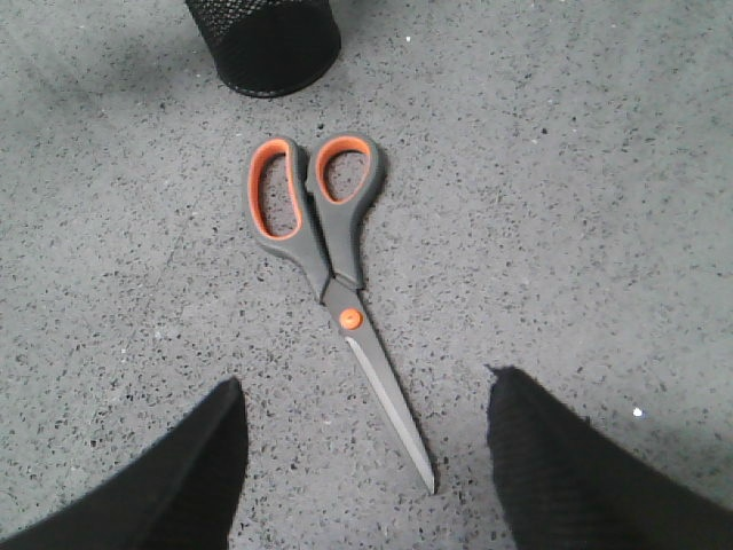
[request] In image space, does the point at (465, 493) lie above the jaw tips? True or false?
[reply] false
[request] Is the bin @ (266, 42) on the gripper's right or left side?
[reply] left
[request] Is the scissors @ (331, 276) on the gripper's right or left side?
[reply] left
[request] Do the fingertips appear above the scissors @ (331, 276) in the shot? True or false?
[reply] false
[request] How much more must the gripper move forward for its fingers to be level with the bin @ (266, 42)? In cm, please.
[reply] about 25.9 cm
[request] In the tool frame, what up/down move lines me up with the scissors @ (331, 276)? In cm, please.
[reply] down by 3.0 cm
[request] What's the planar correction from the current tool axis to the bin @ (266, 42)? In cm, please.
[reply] left by 5.8 cm / up by 7.6 cm
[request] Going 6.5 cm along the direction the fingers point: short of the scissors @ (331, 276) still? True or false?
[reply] true
